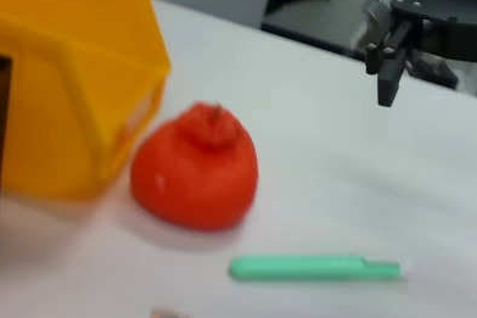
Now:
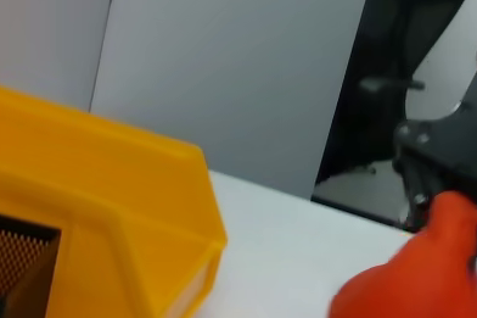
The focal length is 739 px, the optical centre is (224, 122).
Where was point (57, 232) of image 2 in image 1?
[9, 60]
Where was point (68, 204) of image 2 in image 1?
[18, 35]
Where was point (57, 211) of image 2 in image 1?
[8, 41]
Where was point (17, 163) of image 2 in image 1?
out of view
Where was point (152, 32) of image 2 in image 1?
out of view
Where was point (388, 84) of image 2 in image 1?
out of view
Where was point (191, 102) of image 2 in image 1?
out of view
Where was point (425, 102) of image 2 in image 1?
out of view
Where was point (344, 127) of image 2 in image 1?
out of view
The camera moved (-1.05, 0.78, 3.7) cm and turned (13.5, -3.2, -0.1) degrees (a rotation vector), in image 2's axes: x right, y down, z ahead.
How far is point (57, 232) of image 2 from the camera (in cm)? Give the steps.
Same point in image 1: (9, 60)
Lens distortion: small
Corrected for the turn = (9, 60) rotated by (-13.5, 3.2, 0.1) degrees = (52, 234)
Parallax in x = 52 - 57 = -5 px, too small to triangulate
Depth ≈ 36.0 cm
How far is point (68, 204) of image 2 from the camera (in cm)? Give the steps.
Same point in image 1: (18, 35)
Lens distortion: small
Corrected for the turn = (18, 35) rotated by (-13.5, 3.2, 0.1) degrees = (62, 210)
Parallax in x = 62 - 68 = -6 px, too small to triangulate
Depth ≈ 38.4 cm
